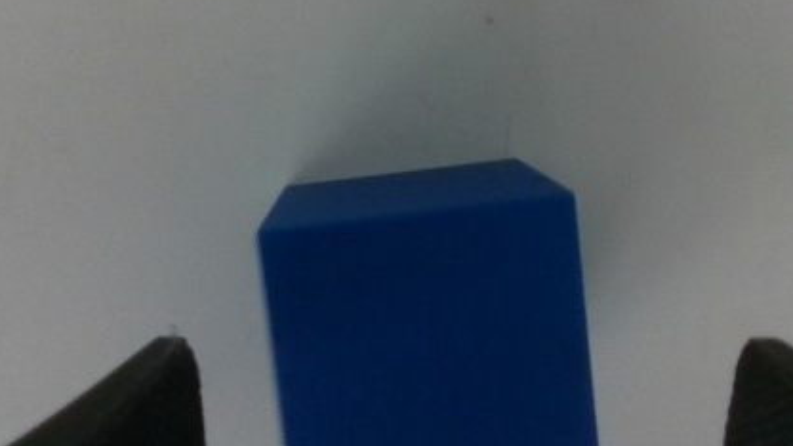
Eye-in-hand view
Along the approach direction, how far must the gripper still advance to reach the blue cube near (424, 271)?
Options: 4.3 cm | 1.0 cm | 2.1 cm | 8.8 cm
-> 1.0 cm
Give the up/down error between the gripper's forward axis and the blue cube, measured in the wrist camera view. Answer in cm.
-> 1.7 cm up
Estimate the left/right move needed to align the gripper with the blue cube. Answer in cm.
-> 0.5 cm to the left
